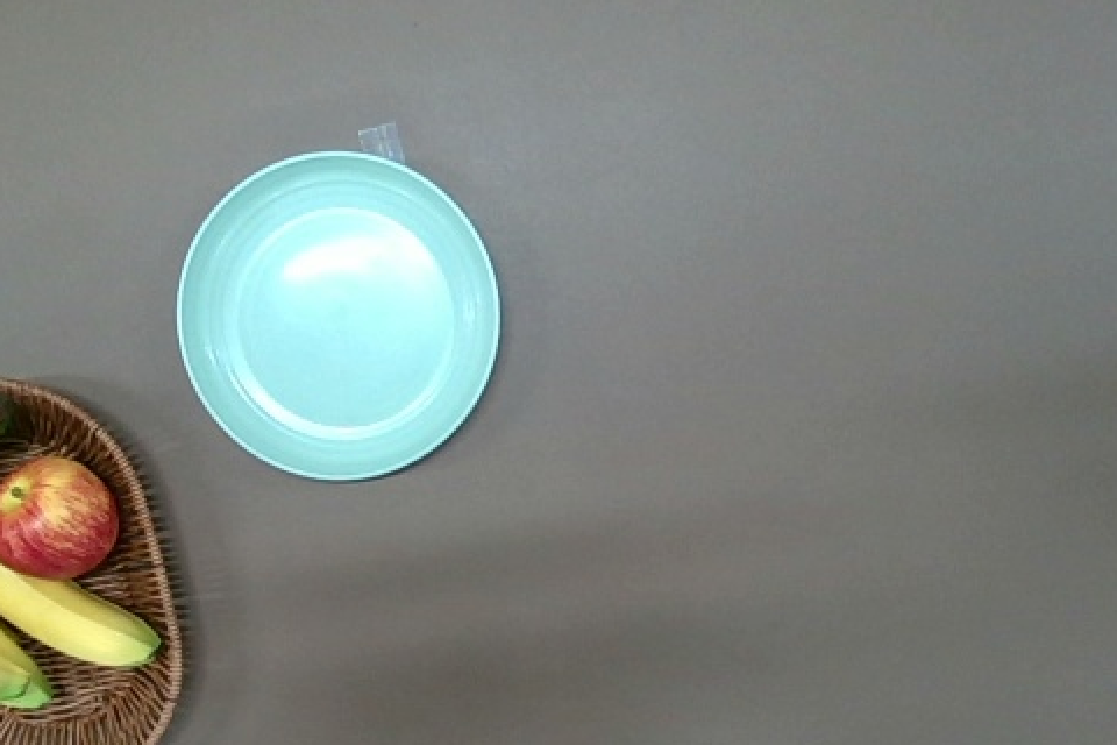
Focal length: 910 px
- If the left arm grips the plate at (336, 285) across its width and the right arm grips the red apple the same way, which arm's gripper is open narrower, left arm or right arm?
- right arm
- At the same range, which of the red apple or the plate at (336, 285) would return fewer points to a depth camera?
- the red apple
